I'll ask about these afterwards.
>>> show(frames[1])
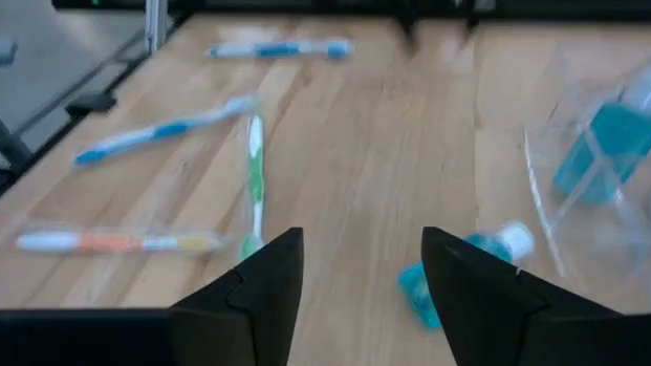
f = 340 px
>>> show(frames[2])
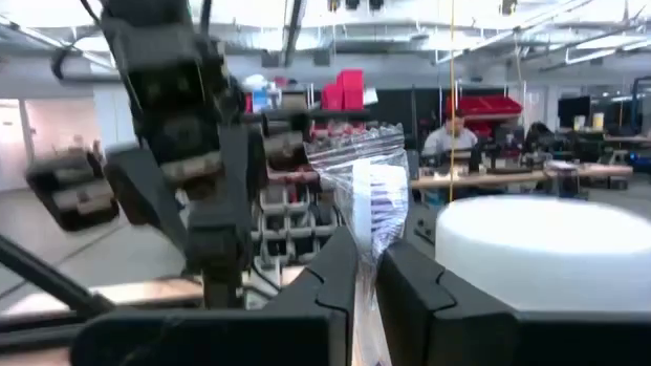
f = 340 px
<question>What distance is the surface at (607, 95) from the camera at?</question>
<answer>4814 mm</answer>
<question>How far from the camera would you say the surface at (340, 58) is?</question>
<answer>4644 mm</answer>
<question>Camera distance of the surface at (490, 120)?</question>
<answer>4399 mm</answer>
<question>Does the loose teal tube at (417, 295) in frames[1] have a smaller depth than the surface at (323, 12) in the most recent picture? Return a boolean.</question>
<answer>true</answer>
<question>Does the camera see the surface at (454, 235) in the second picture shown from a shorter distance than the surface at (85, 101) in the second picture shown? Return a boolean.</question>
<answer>true</answer>
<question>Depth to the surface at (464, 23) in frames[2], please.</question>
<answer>4385 mm</answer>
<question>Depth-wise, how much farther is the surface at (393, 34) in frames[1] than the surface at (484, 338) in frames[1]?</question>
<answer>368 mm</answer>
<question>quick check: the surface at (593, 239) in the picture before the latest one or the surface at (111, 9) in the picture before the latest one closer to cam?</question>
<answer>the surface at (593, 239) in the picture before the latest one</answer>
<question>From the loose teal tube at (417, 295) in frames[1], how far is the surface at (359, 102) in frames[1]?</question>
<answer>215 mm</answer>
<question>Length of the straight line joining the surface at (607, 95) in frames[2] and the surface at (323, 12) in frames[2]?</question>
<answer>4262 mm</answer>
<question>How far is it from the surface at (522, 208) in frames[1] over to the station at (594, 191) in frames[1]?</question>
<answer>50 mm</answer>
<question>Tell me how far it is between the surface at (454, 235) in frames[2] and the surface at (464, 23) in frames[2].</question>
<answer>5032 mm</answer>
